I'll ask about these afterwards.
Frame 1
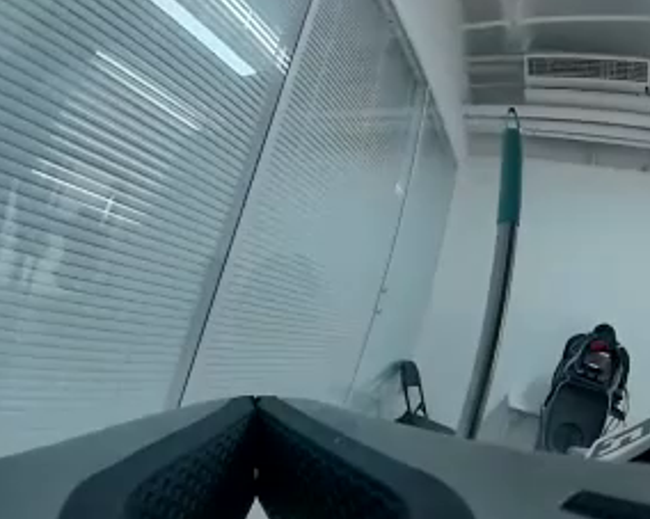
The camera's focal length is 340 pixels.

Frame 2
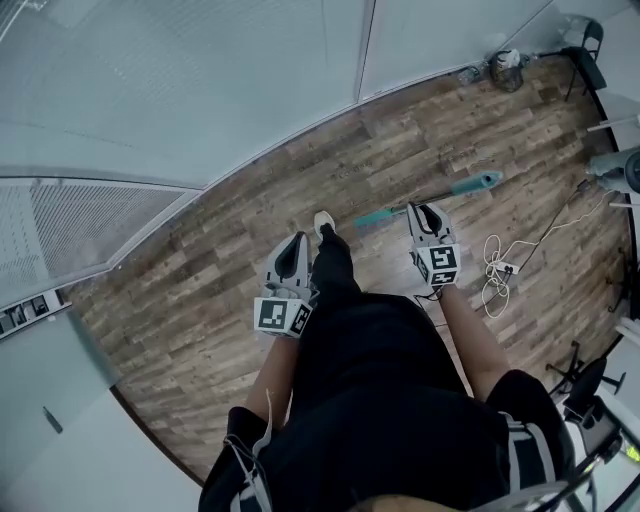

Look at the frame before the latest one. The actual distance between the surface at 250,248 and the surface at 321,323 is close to 52.7 cm.
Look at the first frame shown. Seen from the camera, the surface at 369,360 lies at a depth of 180.6 cm.
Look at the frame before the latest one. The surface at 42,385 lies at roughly 46.9 cm from the camera.
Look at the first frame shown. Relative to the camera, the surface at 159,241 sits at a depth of 62.4 cm.
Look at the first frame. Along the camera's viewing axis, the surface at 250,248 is 84.6 cm out.
